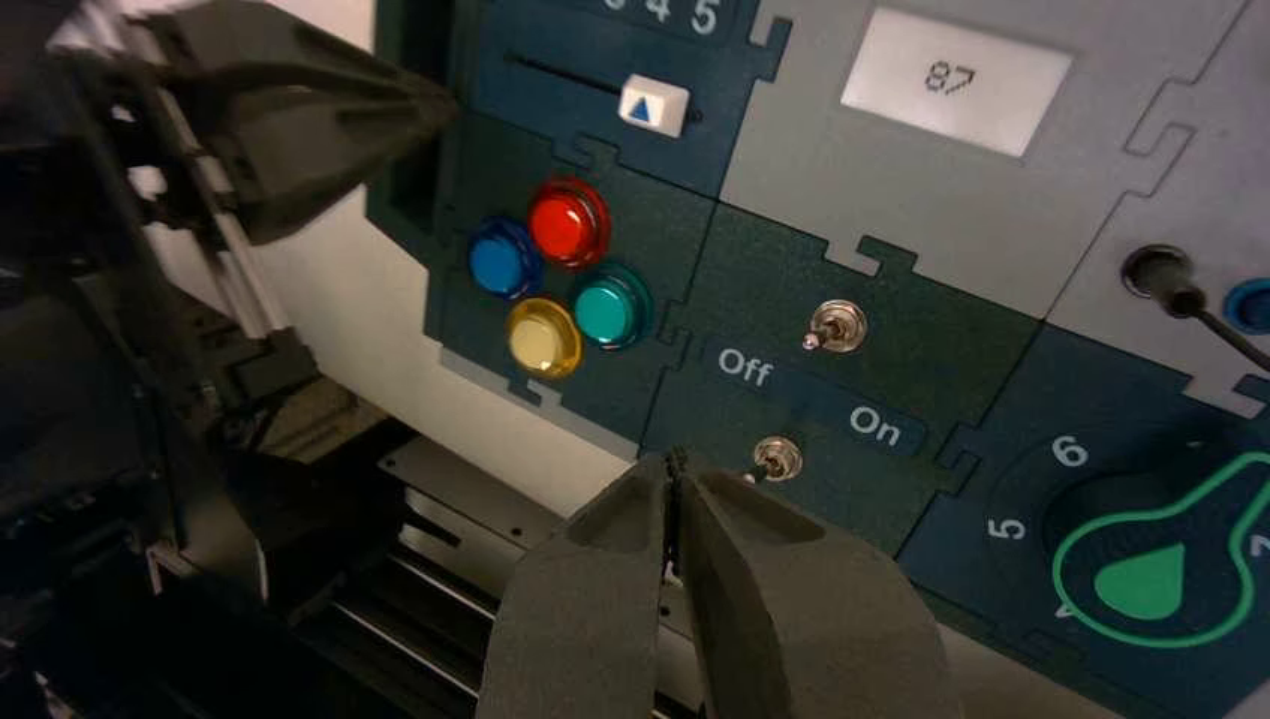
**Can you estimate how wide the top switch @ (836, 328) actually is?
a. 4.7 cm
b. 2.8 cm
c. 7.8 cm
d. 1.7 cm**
d.

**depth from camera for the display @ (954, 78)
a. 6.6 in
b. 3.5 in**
a.

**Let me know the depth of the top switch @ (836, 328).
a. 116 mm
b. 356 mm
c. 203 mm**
c.

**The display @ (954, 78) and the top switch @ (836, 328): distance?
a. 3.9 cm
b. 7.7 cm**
b.

